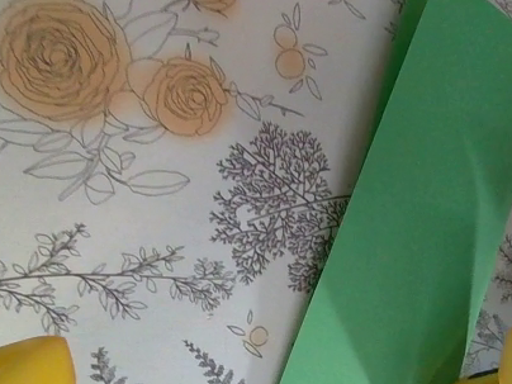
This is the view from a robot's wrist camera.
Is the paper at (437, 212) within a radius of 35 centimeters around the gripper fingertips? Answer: yes
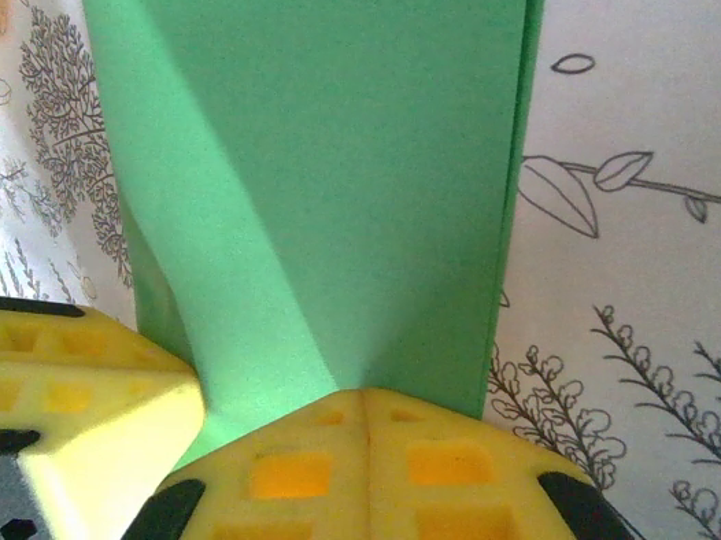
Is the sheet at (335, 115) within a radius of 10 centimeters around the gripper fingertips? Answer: yes
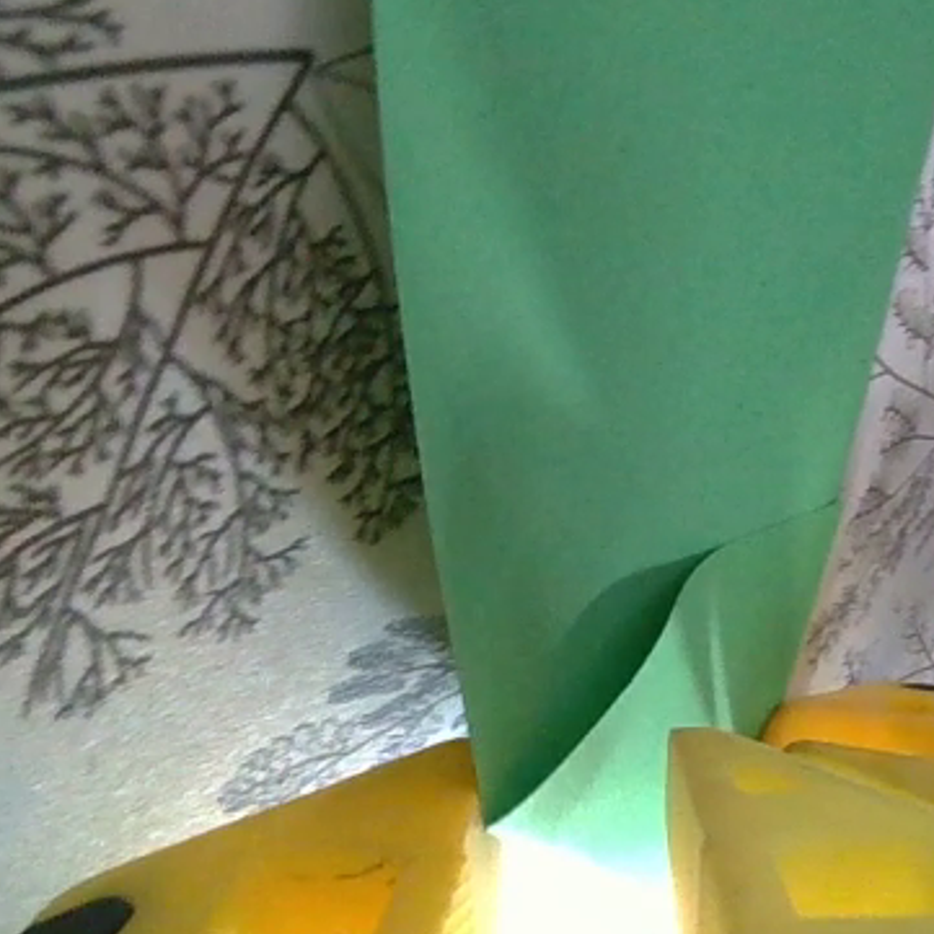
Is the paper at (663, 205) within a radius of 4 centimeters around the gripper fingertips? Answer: no
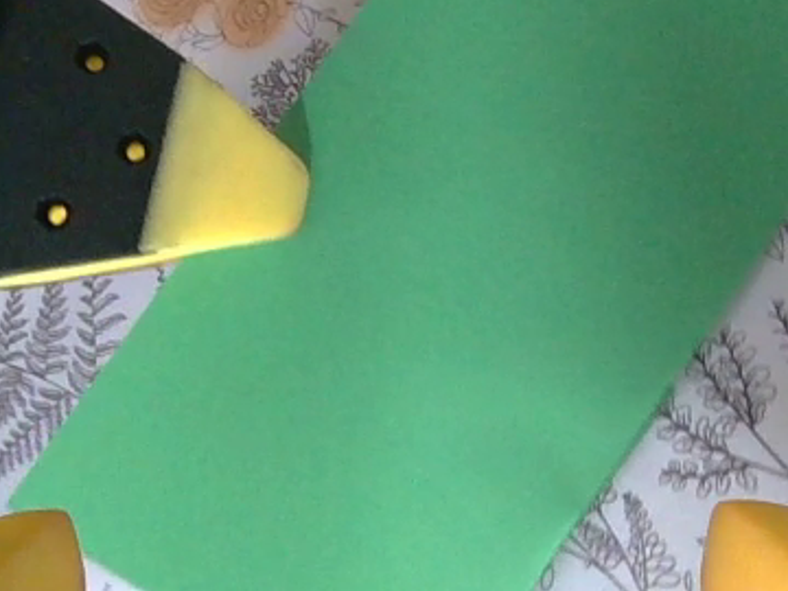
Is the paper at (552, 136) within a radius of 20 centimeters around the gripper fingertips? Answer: yes
